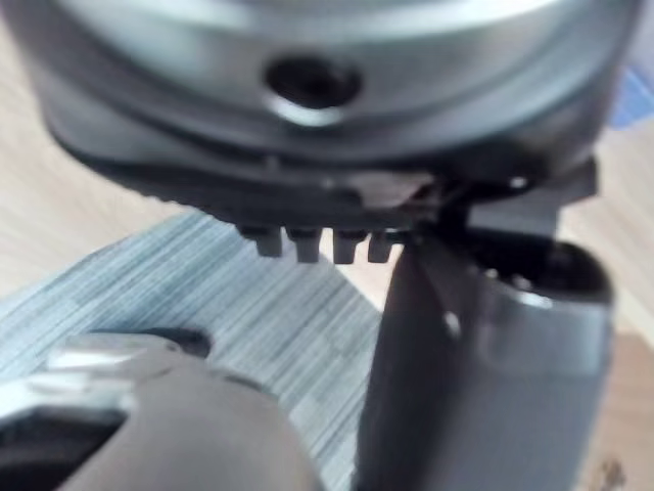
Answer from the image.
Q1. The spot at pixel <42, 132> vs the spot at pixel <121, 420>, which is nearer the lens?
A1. the spot at pixel <121, 420>

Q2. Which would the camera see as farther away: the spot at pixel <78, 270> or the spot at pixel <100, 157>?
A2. the spot at pixel <78, 270>

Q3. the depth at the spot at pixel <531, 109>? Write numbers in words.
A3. four centimetres

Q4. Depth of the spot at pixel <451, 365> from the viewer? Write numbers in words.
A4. five centimetres

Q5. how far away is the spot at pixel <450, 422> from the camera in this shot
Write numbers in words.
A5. five centimetres

